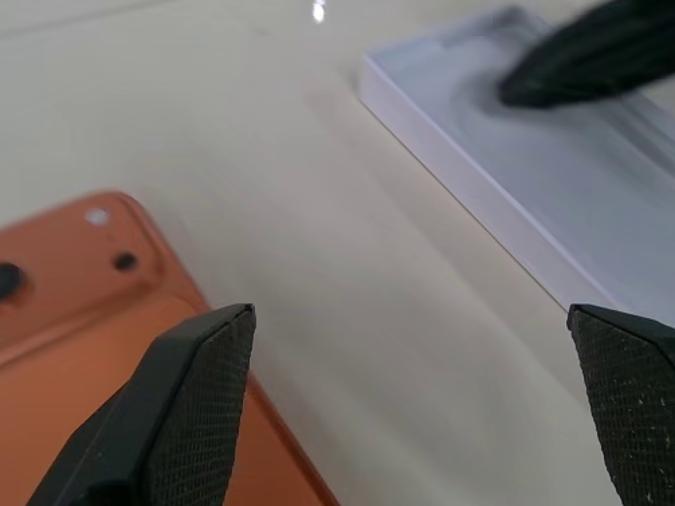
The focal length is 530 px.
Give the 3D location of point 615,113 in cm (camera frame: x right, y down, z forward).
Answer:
(12.7, -6.4, 23.7)

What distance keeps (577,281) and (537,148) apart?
6.9 centimetres

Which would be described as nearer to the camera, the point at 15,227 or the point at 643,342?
the point at 643,342

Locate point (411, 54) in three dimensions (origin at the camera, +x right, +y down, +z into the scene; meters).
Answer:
(0.034, -0.092, 0.245)

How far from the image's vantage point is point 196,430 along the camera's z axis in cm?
7.1

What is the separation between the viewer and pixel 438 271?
185mm

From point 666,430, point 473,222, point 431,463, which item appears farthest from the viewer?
point 473,222

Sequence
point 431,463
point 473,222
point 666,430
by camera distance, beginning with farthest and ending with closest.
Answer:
point 473,222 > point 431,463 > point 666,430

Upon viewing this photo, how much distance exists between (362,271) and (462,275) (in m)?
0.035

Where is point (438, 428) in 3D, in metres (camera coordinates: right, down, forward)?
(0.029, 0.051, 0.151)

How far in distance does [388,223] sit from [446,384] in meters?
0.065

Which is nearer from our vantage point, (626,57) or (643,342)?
(643,342)

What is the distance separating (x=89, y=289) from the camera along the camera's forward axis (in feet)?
0.527

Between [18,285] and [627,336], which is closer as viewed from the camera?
[627,336]

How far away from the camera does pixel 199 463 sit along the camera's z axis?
7.1cm

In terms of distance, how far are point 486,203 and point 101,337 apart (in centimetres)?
13.8

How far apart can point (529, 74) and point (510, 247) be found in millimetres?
69

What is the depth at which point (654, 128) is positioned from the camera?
23.3cm

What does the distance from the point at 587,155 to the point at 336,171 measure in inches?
4.23

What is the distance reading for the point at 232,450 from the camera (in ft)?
0.289

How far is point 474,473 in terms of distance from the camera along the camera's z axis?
143 mm

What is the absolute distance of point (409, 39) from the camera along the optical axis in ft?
0.790

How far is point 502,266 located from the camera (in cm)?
18.7
